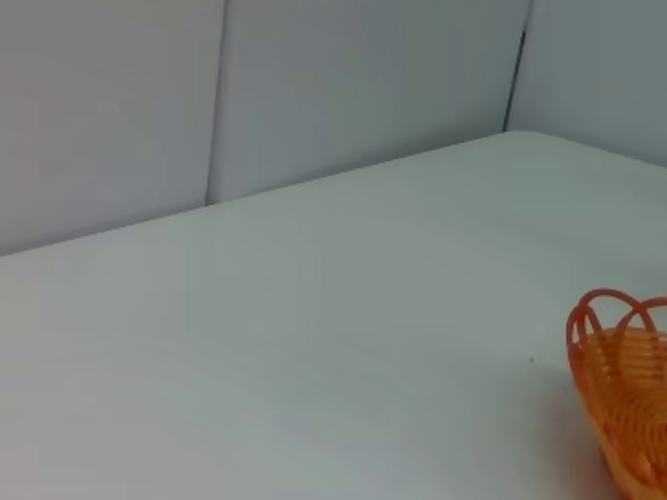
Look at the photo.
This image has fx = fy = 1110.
**Would the point at (275, 442) be more than 0.8 m from the camera in this shot?**
no

**Does the point at (592, 471) appear deeper in the image than the point at (250, 6)?**
no

**I wonder if the point at (607, 55) is further away from the camera than the point at (118, 295).**
yes

